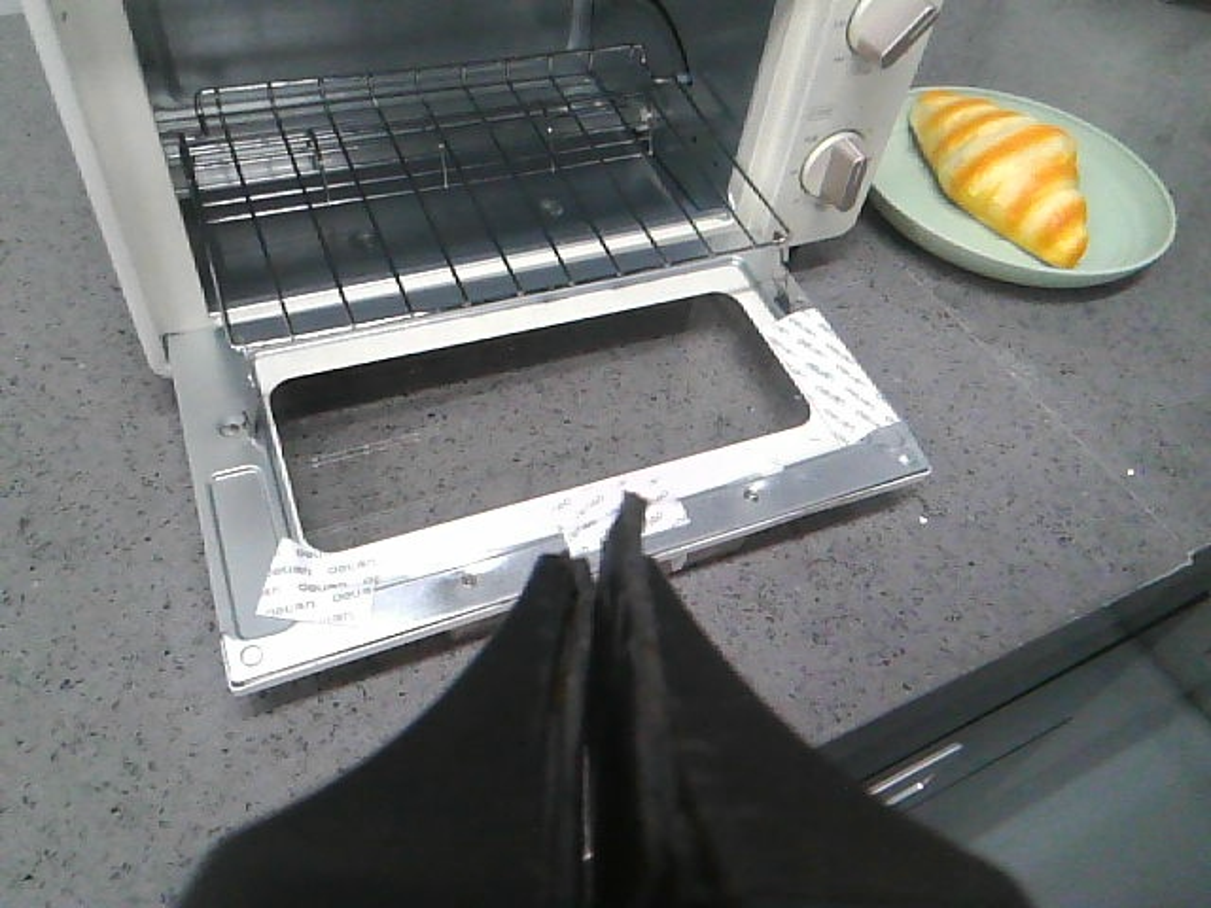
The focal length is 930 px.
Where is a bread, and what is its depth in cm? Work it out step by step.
Pixel: (1003, 165)
Edges: (975, 217), (1035, 120)
Span in pixels = sqrt((1035 - 975)^2 + (217 - 120)^2) = 114 px
Real span: about 6.7 cm
Depth = focal length * real span / span in pixels = 930 * 6.7 / 114 = 54.7 cm
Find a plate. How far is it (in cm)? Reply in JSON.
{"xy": [1132, 218], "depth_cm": 58.2}
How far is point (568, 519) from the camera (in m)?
0.36
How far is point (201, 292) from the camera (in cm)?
37.6
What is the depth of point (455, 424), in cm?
42.7
